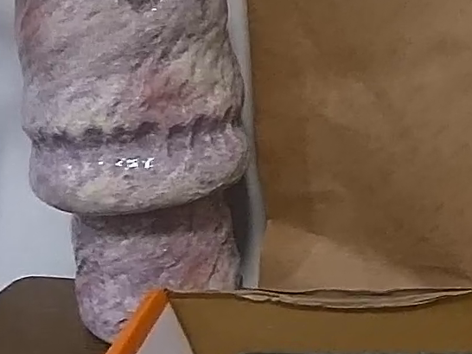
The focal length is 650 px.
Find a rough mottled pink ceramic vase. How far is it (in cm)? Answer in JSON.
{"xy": [130, 82], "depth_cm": 31.2}
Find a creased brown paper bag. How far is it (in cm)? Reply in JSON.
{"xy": [428, 20], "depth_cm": 32.6}
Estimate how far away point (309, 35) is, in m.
0.355
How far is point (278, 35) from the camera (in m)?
0.363
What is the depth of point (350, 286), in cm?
37.5
